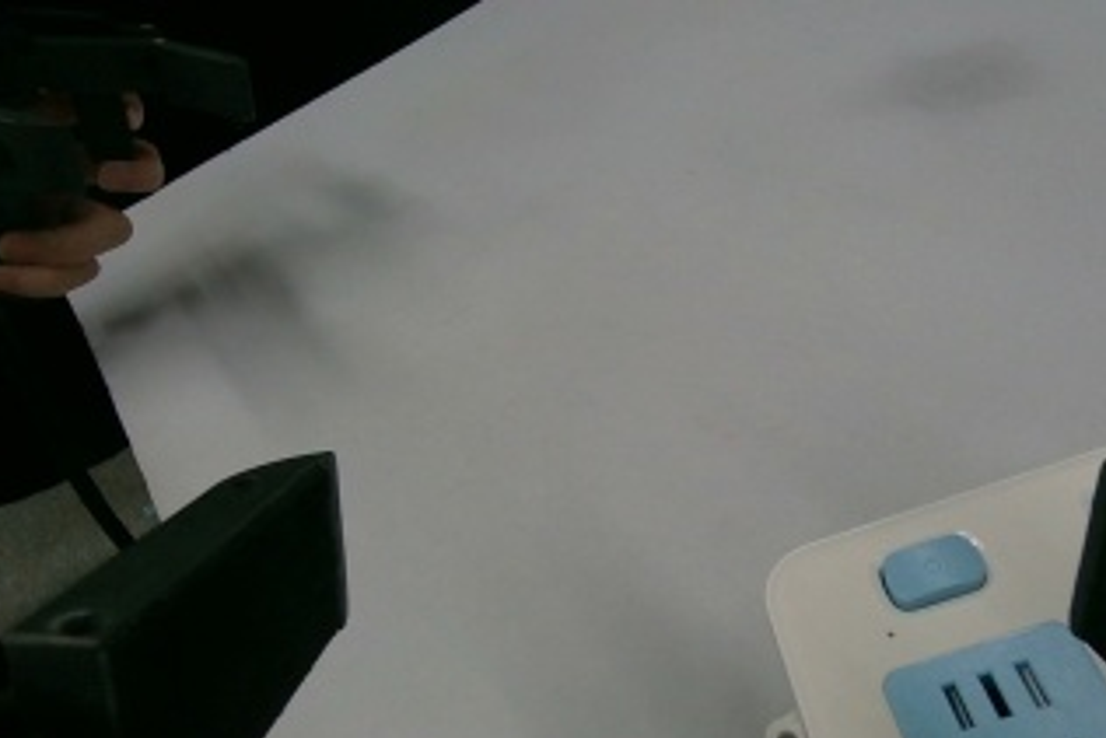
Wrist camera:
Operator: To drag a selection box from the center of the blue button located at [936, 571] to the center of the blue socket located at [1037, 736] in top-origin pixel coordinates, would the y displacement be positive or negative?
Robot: Positive.
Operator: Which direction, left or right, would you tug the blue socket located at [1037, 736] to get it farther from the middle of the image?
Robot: Right.
